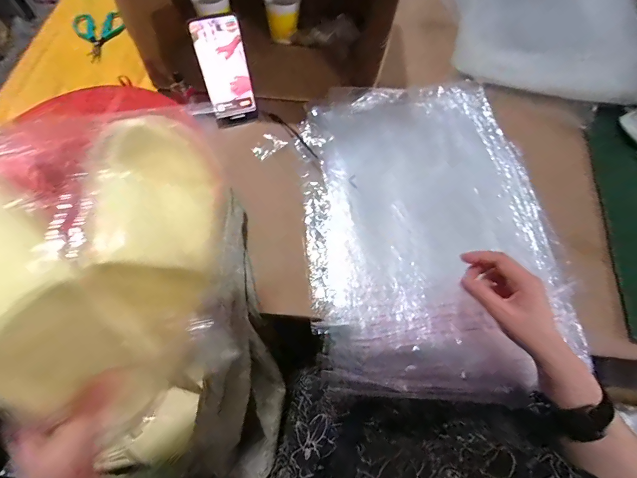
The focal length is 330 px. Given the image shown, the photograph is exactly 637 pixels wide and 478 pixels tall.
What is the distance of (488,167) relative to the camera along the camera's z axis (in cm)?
58.4

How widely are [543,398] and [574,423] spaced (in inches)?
1.43

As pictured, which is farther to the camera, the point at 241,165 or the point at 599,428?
the point at 241,165

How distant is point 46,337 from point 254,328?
0.28m

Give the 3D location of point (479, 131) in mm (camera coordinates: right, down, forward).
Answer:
(294, -196, 609)

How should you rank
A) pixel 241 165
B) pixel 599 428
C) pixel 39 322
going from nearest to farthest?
pixel 39 322, pixel 599 428, pixel 241 165

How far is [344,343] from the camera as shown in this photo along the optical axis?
0.45 m

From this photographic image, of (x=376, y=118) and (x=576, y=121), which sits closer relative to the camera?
(x=376, y=118)

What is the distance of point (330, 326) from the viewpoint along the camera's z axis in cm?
45.6

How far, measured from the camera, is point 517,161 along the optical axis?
0.59 m

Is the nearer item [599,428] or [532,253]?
[599,428]

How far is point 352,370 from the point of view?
1.483 ft

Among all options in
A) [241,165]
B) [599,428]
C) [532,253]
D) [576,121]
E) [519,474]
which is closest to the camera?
[519,474]

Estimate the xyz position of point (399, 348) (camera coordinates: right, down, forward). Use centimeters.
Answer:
(10.8, 14.6, 44.7)

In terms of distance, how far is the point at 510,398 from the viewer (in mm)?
443

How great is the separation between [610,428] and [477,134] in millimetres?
464

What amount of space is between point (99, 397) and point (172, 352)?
6.5 centimetres

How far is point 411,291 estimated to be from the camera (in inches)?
18.69

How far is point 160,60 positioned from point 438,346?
0.69 meters

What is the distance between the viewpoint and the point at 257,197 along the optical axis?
2.011 feet

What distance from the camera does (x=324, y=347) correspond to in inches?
18.09

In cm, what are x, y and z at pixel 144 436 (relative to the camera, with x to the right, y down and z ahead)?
(-26.2, 29.8, 50.4)

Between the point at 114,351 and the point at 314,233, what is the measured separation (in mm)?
296
